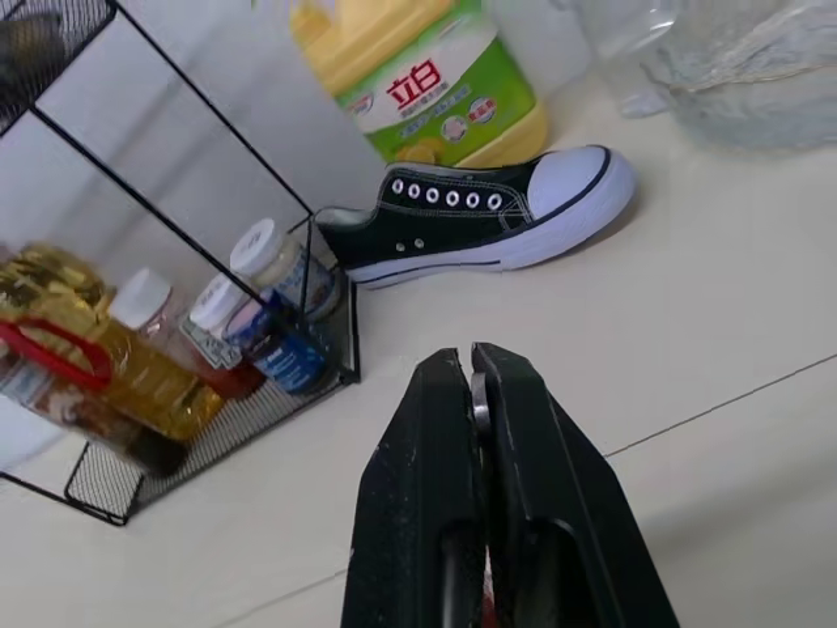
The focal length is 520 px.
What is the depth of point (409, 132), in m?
0.437
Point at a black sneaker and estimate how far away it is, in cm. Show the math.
Pixel: (479, 209)
Edges: (472, 171), (483, 268)
Size in pixels = √((483 − 472)² + (268 − 171)²) = 98 px
Actual size ≈ 7.3 cm
Depth = focal length × actual size ÷ size in pixels = 520 × 7.3 ÷ 98 = 38.7 cm
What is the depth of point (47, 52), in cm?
33.2
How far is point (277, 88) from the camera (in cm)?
50.5
